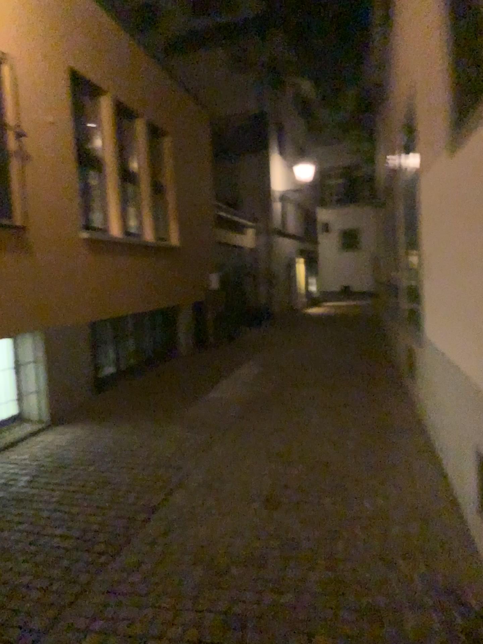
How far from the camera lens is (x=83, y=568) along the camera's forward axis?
2.95m

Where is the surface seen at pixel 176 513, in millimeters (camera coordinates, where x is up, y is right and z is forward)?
(-1307, -424, 3572)

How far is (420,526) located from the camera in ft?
10.3

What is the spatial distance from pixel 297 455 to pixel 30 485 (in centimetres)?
210

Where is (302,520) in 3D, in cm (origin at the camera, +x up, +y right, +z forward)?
(-126, 38, 332)

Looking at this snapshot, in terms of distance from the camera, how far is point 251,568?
282 cm

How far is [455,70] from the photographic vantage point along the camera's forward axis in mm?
3123

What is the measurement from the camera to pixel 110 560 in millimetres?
3021

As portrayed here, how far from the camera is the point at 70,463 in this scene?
179 inches

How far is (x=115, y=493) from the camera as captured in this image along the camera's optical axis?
3941 mm

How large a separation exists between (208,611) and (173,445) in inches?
98.9

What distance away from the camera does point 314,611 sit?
2424 mm

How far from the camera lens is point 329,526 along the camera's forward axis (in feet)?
10.6

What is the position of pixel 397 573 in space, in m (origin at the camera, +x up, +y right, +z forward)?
(-1.27, 0.77, 2.65)
